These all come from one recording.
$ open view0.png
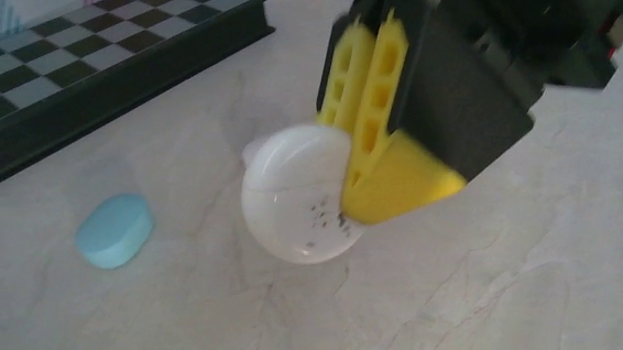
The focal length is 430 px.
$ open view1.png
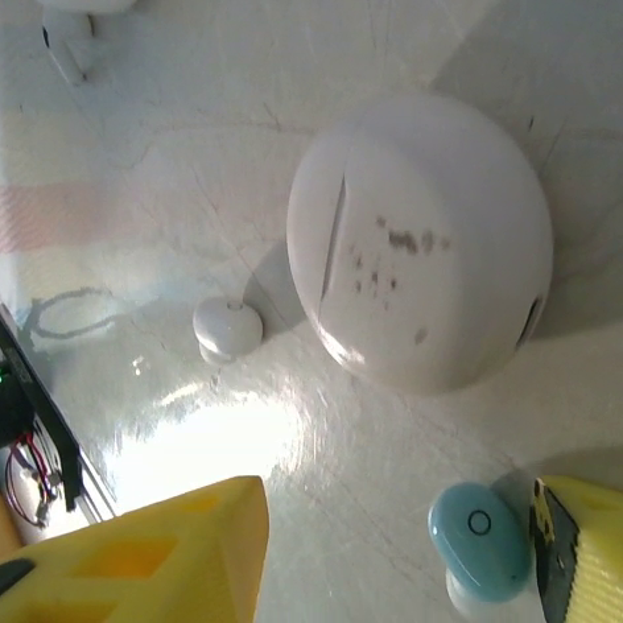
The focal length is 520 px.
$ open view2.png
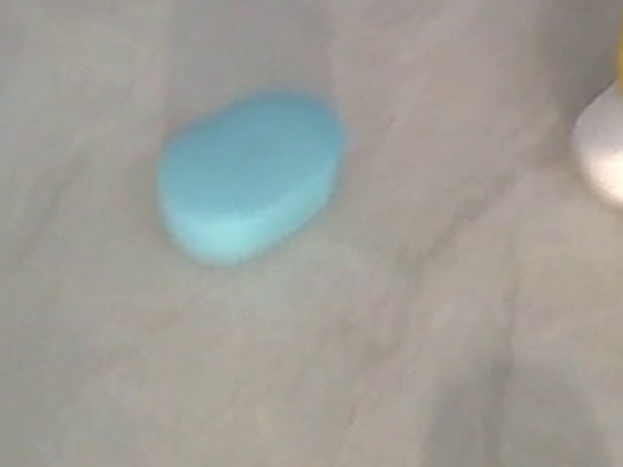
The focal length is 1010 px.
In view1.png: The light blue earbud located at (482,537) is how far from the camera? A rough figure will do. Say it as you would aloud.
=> Four inches
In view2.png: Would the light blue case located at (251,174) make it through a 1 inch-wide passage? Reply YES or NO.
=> NO
